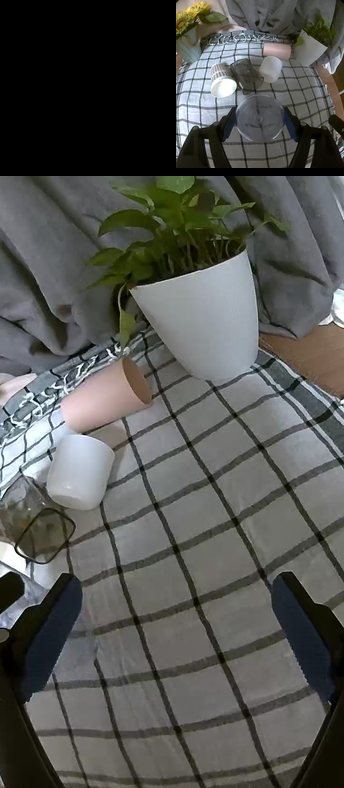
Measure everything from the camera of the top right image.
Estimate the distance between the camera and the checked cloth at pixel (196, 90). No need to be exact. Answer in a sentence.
In this image, the depth of the checked cloth at pixel (196, 90) is roughly 21 cm.

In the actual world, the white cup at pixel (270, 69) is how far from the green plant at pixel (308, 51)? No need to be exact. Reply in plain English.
Straight-line distance, the white cup at pixel (270, 69) to the green plant at pixel (308, 51): 20 cm.

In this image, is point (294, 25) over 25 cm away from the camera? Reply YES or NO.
YES

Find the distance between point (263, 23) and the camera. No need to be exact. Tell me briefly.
From the lens, point (263, 23) is about 32 cm away.

